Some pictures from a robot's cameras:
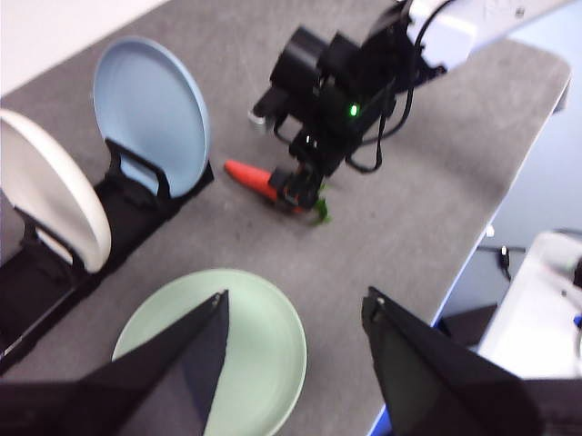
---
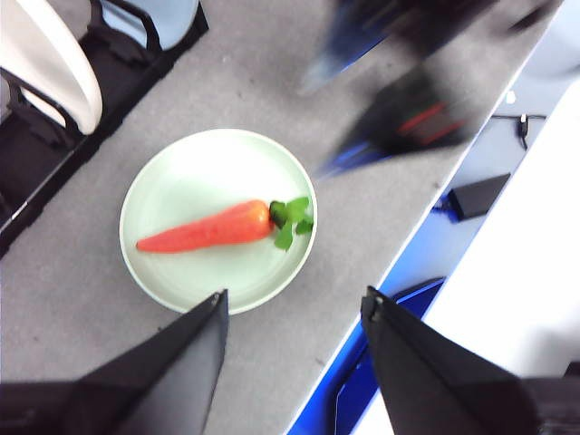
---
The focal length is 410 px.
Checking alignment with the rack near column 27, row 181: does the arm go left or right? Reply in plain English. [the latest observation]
It's left for the rack near column 27, row 181.
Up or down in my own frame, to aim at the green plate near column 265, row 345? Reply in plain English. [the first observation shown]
The gripper should go down.
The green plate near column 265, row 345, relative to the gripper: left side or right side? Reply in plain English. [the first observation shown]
That's left.
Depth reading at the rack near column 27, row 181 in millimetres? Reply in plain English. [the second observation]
It's about 454 mm away.
